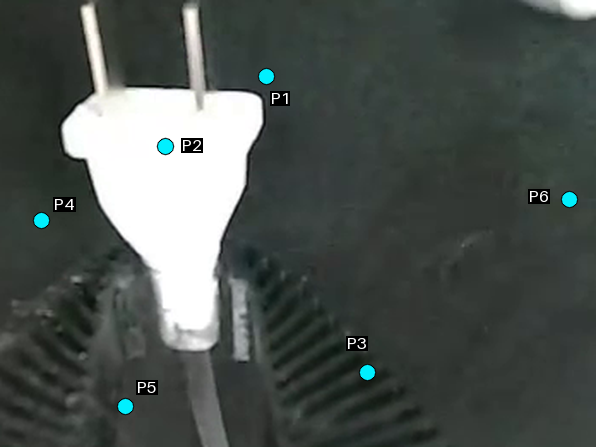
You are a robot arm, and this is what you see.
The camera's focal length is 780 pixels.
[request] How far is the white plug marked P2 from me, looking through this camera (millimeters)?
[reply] Somewhere near 100 millimeters.
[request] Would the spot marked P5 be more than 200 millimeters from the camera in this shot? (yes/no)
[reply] no
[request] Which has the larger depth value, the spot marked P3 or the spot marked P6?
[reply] It's the spot marked P6.
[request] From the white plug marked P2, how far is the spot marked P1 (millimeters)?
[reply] My estimate is 30 millimeters.
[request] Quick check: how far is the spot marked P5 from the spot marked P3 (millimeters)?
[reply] Somewhere around 68 millimeters.
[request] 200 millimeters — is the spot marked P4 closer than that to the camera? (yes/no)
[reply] yes
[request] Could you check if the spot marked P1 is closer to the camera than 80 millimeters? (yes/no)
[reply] no
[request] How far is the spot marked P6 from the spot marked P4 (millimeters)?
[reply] Roughly 92 millimeters.
